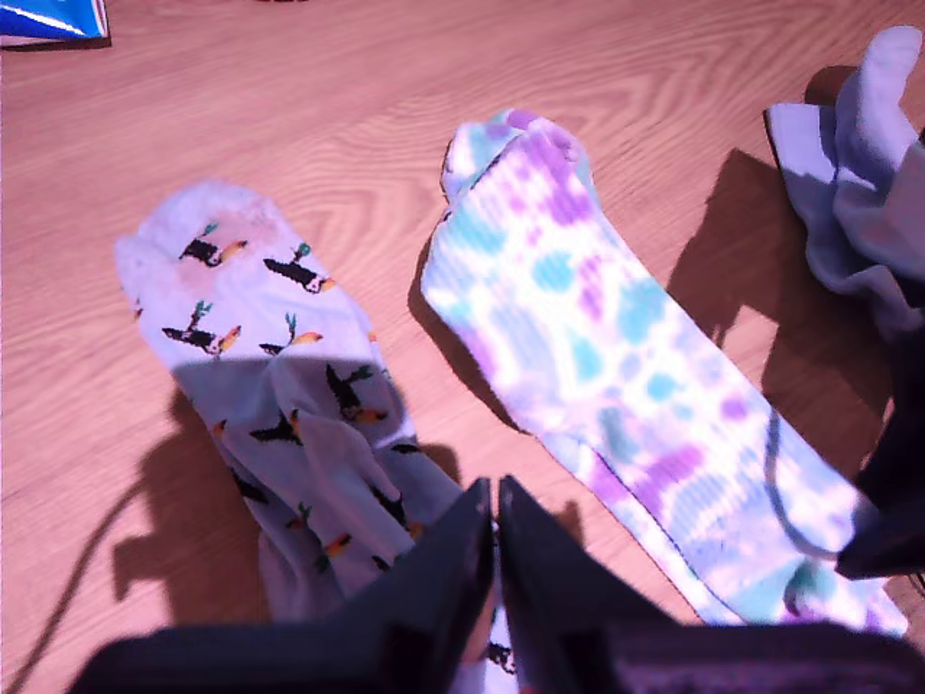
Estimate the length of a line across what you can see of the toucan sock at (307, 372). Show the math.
True span: about 7.4 cm
Opposite edges: (209, 426), (374, 337)
Span in the image = sqrt((374 - 209)^2 + (426 - 337)^2) = 187 px
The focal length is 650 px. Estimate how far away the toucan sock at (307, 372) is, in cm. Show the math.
Distance = focal length * true span / span in the image = 650 * 7.4 / 187 = 25.7 cm
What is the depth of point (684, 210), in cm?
35.7
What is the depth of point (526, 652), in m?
0.099
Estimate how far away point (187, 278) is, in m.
0.266
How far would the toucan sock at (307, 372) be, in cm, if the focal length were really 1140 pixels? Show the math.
Distance = focal length * true span / span in the image = 1140 * 7.4 / 187 = 45.1 cm
